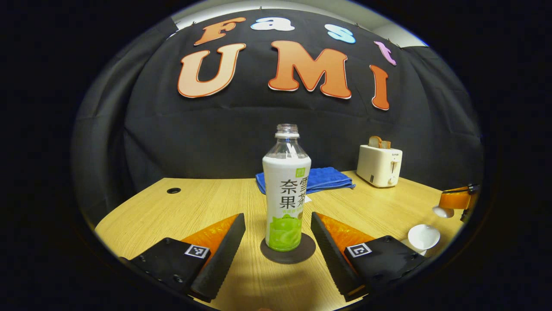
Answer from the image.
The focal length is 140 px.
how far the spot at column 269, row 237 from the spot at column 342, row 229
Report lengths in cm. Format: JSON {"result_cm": 12.3}
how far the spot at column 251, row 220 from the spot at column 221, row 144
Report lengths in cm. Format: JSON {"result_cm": 36.5}
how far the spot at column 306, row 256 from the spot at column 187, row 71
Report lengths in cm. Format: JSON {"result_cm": 80.6}
